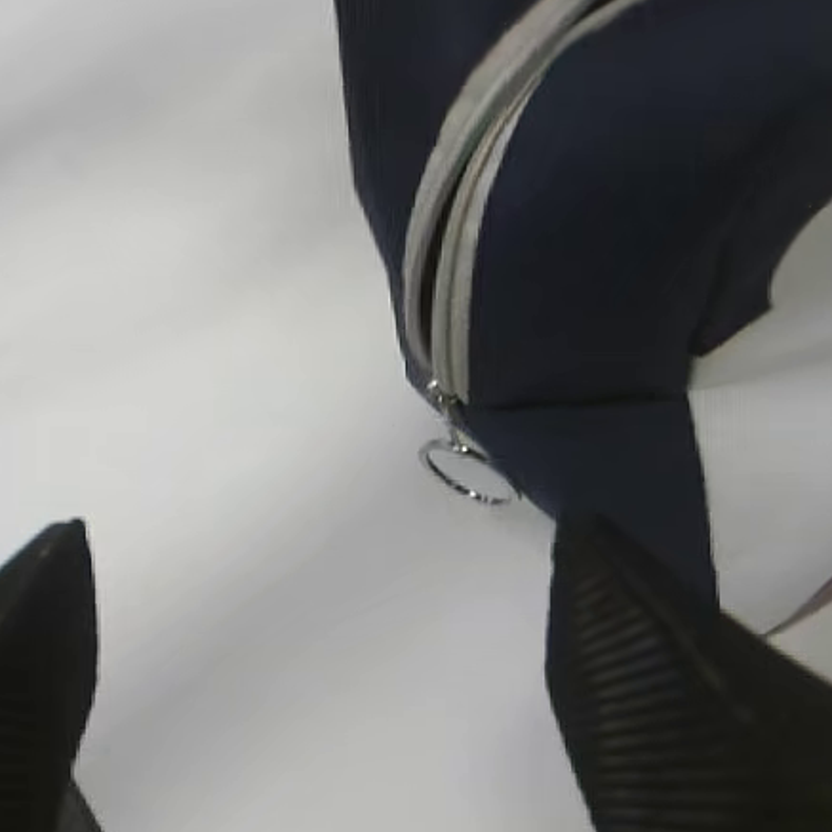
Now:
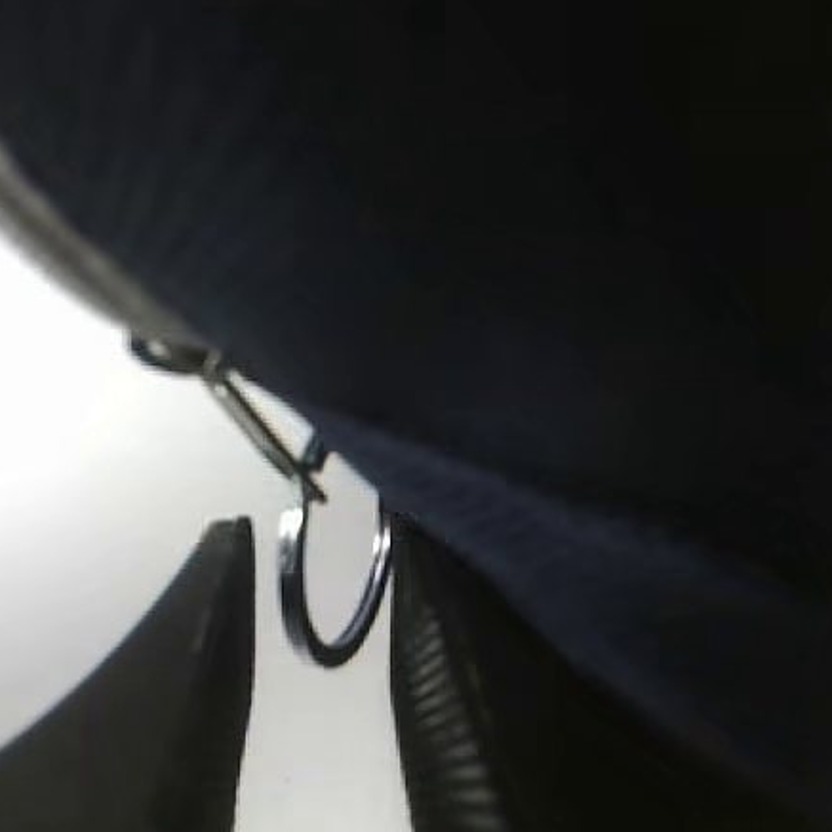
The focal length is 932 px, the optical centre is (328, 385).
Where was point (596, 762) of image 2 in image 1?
on the gripper
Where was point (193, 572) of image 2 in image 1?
on the gripper
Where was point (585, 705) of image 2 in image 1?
on the gripper
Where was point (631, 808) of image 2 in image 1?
on the gripper
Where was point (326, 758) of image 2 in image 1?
[443, 623]
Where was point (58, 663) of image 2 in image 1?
[254, 627]
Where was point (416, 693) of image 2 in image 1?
on the gripper
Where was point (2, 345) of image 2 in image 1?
[126, 457]
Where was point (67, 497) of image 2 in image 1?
[219, 537]
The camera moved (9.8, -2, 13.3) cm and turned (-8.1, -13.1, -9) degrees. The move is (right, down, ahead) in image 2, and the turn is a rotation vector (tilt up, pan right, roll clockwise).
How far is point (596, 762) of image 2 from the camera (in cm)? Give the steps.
Match in image 1: it moves with the camera, so can't triangulate
Depth ~ 6.8 cm
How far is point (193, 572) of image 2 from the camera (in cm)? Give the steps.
Match in image 1: it moves with the camera, so can't triangulate
Depth ~ 10.1 cm
